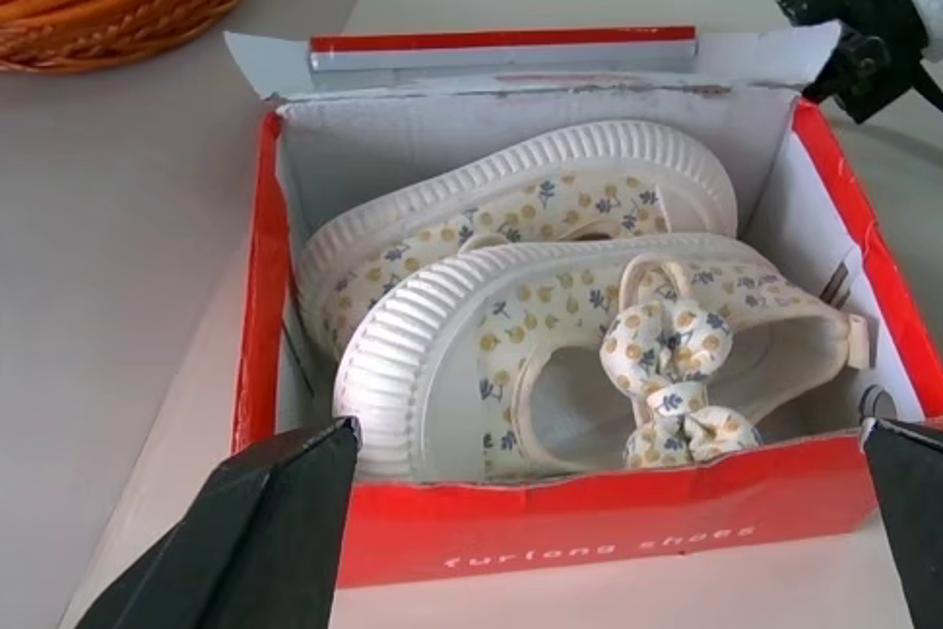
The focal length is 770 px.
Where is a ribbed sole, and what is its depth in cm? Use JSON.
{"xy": [377, 222], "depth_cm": 24.6}
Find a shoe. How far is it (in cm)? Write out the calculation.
Pixel: (470, 377)
Endpoints: (338, 374), (855, 340)
Apparent size = √((855 - 338)² + (374 - 340)²) = 518 px
Physical size ≈ 15.2 cm
Distance from the camera = focal length × physical size / apparent size = 770 × 15.2 / 518 = 22.6 cm
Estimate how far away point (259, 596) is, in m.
0.069
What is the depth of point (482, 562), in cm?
23.1
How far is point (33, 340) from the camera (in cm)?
29.0
